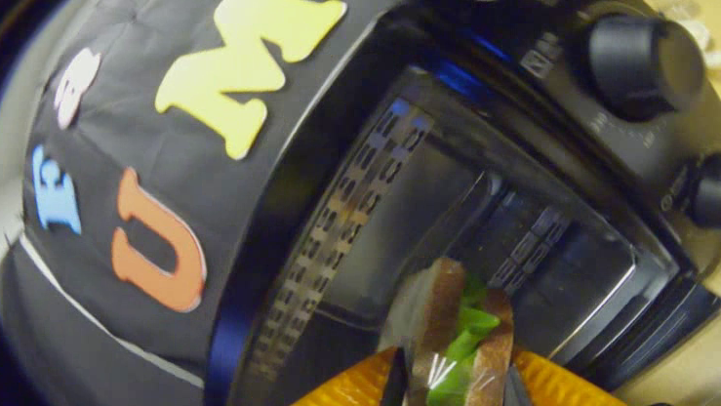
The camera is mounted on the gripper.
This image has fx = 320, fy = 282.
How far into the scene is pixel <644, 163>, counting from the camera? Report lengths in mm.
Approximately 64 millimeters.
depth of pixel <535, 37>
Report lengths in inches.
Approximately 2.3 inches.
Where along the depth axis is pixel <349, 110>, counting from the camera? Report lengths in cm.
Approximately 8.0 centimeters.
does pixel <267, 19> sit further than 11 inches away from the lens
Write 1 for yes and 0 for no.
1
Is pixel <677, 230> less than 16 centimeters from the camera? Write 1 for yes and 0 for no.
1
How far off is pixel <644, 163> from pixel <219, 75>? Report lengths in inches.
Approximately 24.6 inches.
